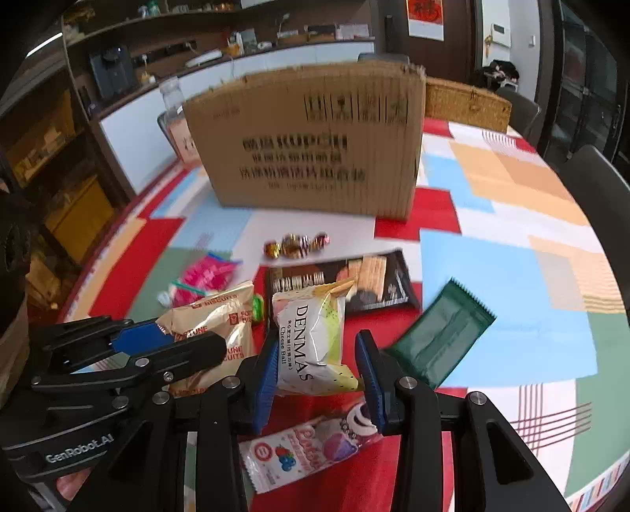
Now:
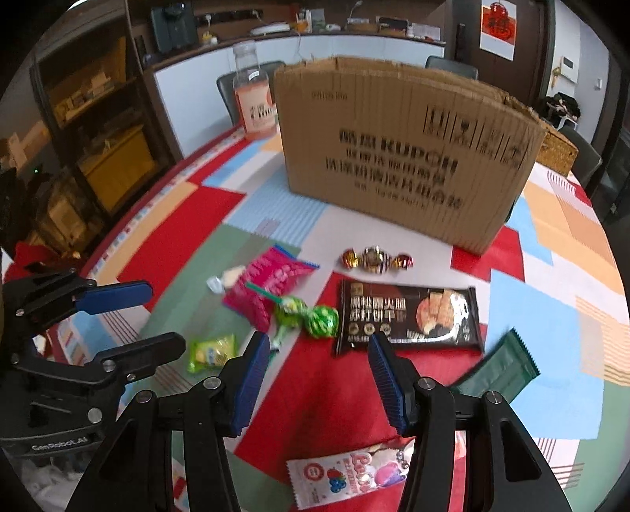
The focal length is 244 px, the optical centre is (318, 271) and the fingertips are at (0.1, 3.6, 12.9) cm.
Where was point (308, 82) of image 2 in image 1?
[208, 106]
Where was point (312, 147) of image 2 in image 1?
[226, 162]
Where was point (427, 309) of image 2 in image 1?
[346, 277]
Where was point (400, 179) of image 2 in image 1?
[303, 169]
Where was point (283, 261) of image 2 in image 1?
[211, 264]
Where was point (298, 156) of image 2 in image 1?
[218, 173]
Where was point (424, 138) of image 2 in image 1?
[310, 125]
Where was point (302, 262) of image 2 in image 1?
[229, 261]
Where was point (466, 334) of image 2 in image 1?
[392, 293]
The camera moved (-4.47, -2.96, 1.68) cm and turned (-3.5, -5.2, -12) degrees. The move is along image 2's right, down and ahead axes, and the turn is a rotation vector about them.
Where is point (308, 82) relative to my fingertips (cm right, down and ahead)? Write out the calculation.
Match in image 1: (208, 106)
Lens distortion: too large to triangulate
Depth by eye ≈ 15.6 cm
Right of the camera ≈ -0.8 cm
Down from the camera ≈ -15.5 cm
Offset = (right, down, depth) - fingertips = (-0.8, -15.5, 15.6) - (0.1, 3.6, 12.9) = (-0.9, -19.1, 2.7) cm
Would closing now pinch that exact spot? no
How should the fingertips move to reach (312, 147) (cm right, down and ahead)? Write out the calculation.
Match in image 1: (226, 162)
Lens distortion: too large to triangulate
Depth by eye ≈ 21.3 cm
Right of the camera ≈ -0.5 cm
Down from the camera ≈ -11.9 cm
Offset = (right, down, depth) - fingertips = (-0.5, -11.9, 21.3) - (0.1, 3.6, 12.9) = (-0.6, -15.5, 8.4) cm
Would closing now pinch that exact spot? no
